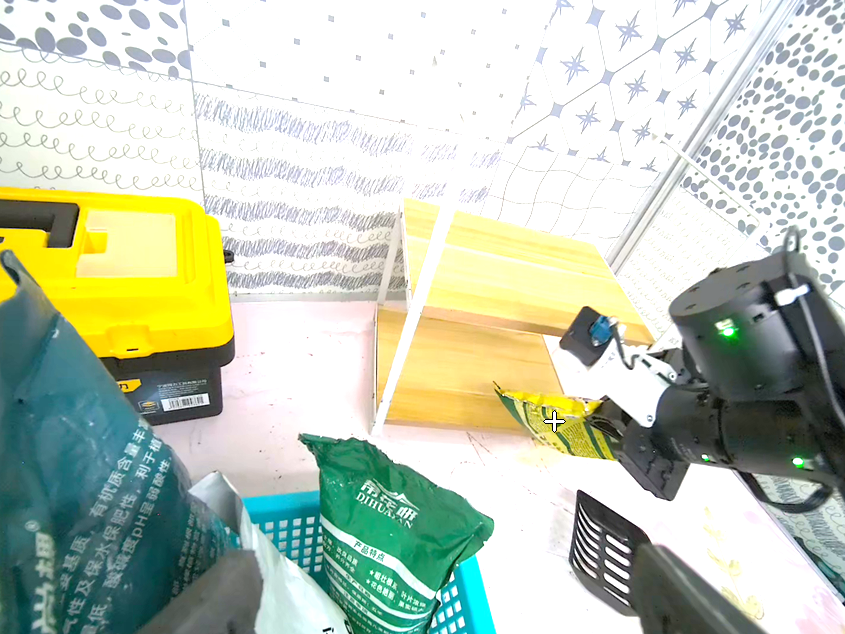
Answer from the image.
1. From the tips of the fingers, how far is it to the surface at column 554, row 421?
13.2 inches.
